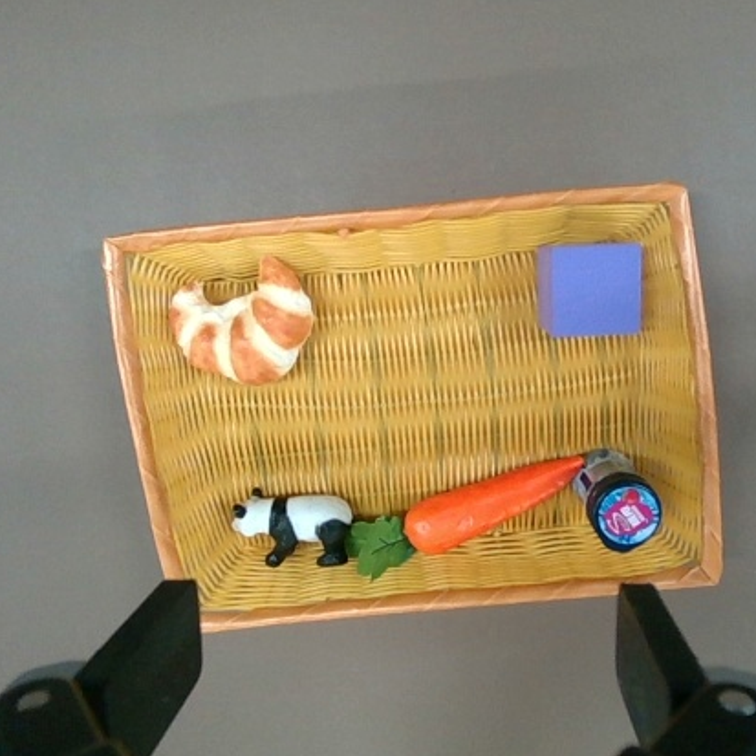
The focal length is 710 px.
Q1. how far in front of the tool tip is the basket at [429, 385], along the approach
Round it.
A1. 38cm

